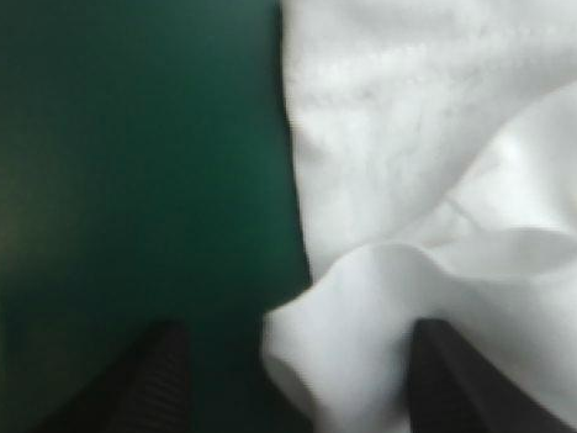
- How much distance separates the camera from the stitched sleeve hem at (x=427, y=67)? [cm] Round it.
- 12 centimeters
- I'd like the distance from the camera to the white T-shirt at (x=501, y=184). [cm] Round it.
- 12 centimeters
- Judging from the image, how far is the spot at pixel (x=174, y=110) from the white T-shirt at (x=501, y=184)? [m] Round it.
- 0.07 meters
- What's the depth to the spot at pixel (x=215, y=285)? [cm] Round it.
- 12 centimeters
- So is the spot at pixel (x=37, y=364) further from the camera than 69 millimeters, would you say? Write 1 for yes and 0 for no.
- 1
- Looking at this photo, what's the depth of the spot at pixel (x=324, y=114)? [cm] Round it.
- 11 centimeters
